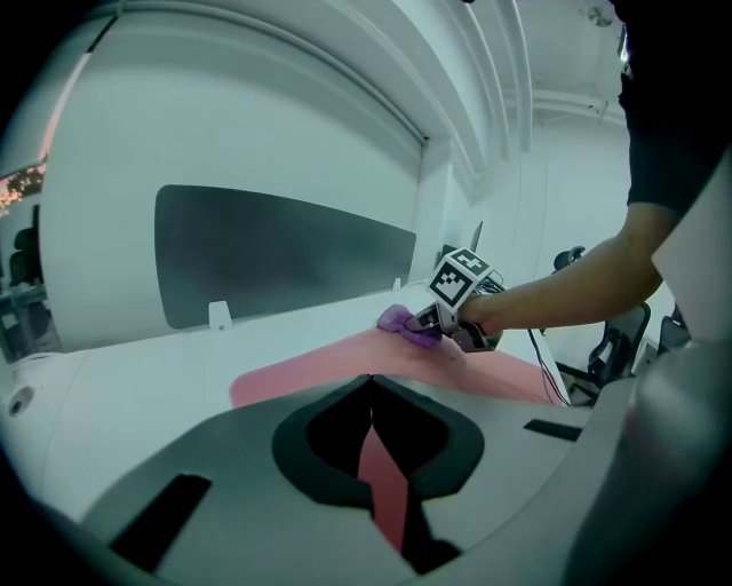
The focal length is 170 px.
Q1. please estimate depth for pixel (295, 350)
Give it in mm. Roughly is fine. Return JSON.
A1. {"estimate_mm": 261}

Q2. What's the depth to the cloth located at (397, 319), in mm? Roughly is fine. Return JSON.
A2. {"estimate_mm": 374}

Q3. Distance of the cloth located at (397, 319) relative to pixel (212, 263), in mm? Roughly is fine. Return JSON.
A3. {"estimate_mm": 371}

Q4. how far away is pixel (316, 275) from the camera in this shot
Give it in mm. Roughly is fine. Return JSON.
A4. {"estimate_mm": 402}

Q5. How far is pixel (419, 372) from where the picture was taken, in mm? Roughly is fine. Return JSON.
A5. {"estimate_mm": 251}

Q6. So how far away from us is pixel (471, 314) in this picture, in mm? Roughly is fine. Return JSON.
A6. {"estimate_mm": 237}

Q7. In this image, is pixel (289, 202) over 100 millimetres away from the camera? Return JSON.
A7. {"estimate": true}

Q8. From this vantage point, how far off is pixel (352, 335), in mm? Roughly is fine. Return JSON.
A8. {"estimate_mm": 333}

